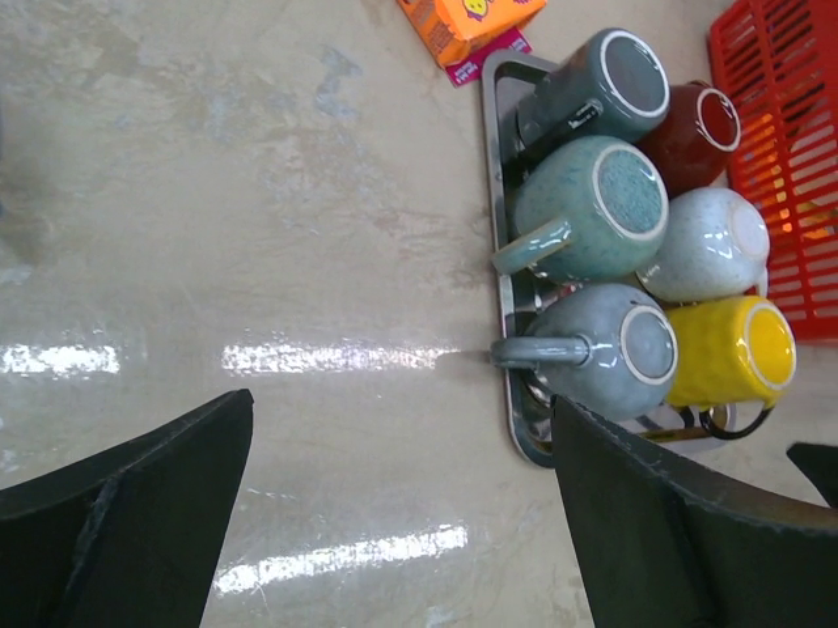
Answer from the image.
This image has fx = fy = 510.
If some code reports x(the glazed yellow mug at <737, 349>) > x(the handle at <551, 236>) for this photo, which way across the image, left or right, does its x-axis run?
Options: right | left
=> right
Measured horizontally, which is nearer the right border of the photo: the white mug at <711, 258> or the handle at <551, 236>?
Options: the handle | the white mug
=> the white mug
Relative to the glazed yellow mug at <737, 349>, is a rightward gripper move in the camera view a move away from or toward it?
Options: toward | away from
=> toward
